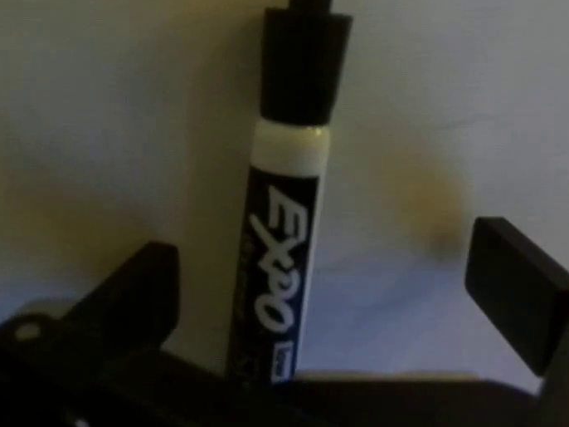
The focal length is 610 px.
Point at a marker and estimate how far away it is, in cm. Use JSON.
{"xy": [304, 31], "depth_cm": 11.8}
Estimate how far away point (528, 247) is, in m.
0.14
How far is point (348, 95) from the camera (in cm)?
14.5
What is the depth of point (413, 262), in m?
0.16
